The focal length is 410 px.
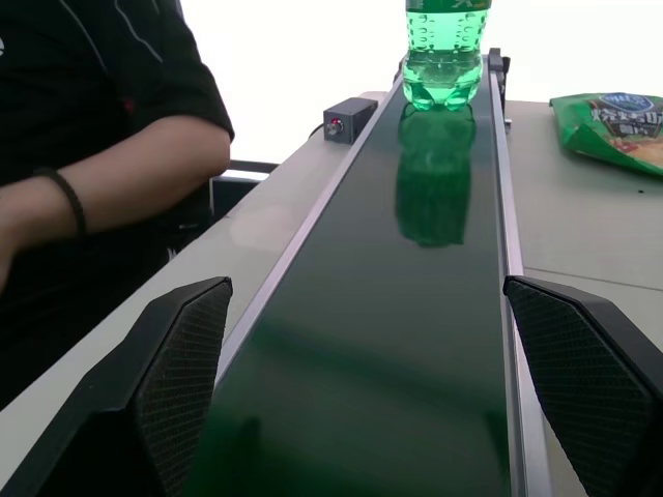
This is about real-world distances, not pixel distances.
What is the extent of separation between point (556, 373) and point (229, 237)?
0.267 m

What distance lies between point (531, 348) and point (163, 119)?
424mm

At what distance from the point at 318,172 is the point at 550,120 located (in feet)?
0.977

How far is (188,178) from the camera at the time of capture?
16.68 inches

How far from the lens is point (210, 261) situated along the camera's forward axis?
0.288m

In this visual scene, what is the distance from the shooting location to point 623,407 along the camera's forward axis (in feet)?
0.201

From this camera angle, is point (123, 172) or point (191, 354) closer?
point (191, 354)

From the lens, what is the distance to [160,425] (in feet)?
0.205

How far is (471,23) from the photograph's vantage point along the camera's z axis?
0.893 feet

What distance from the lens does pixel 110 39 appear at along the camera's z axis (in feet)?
1.321

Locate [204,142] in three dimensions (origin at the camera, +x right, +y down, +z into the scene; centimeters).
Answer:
(-13.3, -11.3, 42.8)

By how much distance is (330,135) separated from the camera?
1.575ft

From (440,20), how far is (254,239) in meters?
0.201

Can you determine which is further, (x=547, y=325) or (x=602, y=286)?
(x=602, y=286)

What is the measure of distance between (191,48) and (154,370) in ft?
1.534

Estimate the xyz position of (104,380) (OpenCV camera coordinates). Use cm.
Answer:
(-3.4, 2.0, 6.0)

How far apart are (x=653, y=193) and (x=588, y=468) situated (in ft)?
1.199

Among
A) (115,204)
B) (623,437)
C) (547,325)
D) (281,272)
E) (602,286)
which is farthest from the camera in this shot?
(115,204)

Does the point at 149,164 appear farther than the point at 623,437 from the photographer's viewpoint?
Yes

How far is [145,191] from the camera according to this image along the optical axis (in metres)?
0.393

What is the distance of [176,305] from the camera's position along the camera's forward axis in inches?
3.02

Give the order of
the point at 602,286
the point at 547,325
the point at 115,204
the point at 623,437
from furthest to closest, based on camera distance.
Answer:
the point at 115,204 > the point at 602,286 > the point at 547,325 > the point at 623,437

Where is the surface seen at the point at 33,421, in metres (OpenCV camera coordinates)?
(-0.137, 0.080, 0.186)
